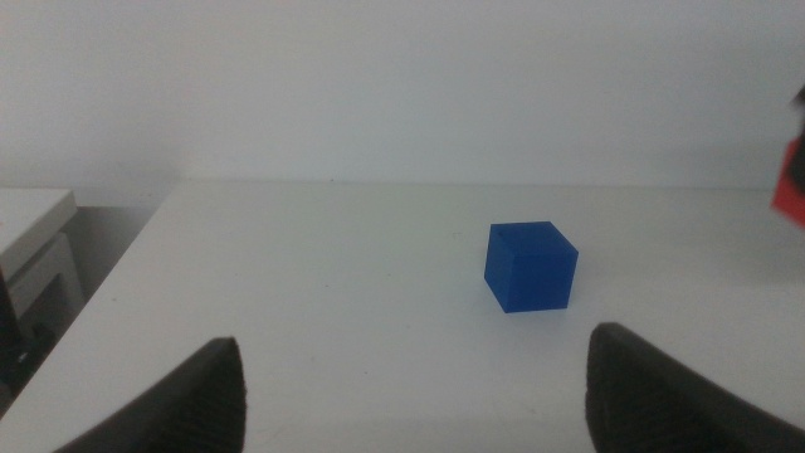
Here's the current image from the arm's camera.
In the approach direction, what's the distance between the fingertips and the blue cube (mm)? Projected onto the approach axis, the distance from the fingertips to the blue cube comes to 283 mm.
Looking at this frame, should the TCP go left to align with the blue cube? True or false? false
